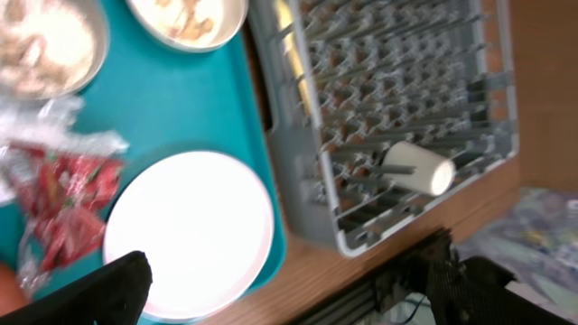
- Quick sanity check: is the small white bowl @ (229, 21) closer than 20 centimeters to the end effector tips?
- no
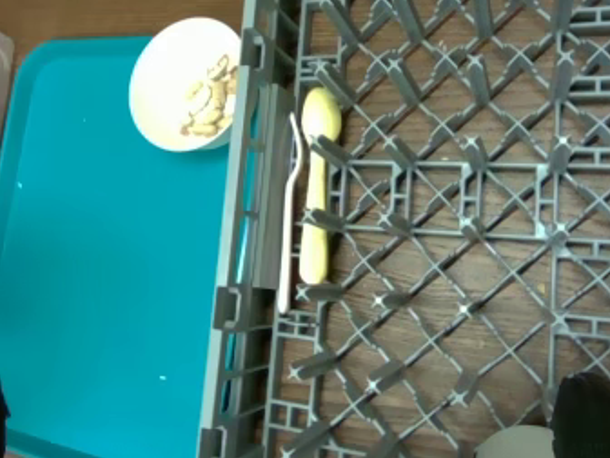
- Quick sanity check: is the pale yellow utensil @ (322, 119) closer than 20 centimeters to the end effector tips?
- no
